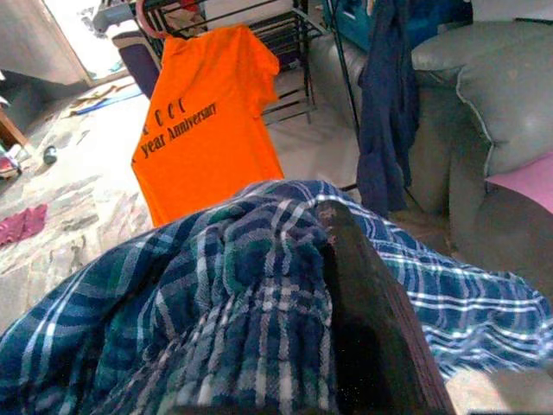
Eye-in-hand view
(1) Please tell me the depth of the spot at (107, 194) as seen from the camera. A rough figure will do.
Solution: ~163 cm
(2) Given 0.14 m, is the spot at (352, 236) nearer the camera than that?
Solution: Yes
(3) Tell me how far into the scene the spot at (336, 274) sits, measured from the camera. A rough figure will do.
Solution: ~7 cm
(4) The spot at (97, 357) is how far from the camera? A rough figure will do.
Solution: ~8 cm
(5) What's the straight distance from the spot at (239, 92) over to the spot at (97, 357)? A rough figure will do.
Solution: ~68 cm
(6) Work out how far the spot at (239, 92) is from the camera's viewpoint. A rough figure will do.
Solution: ~71 cm
